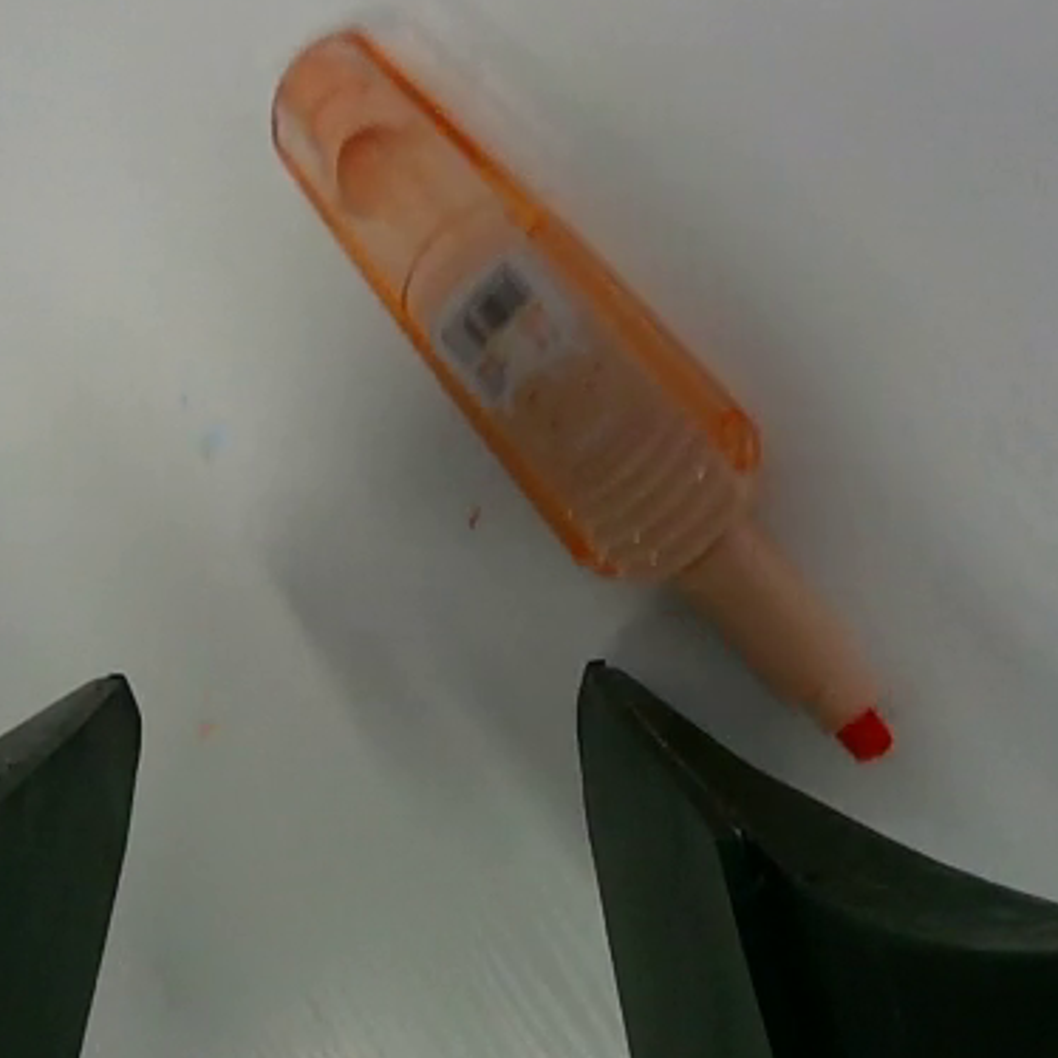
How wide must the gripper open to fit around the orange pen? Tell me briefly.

Looks like 2.5 centimeters.

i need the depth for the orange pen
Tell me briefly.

13.1 centimeters from the camera.

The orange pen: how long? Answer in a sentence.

It measures roughly 11.9 centimeters.

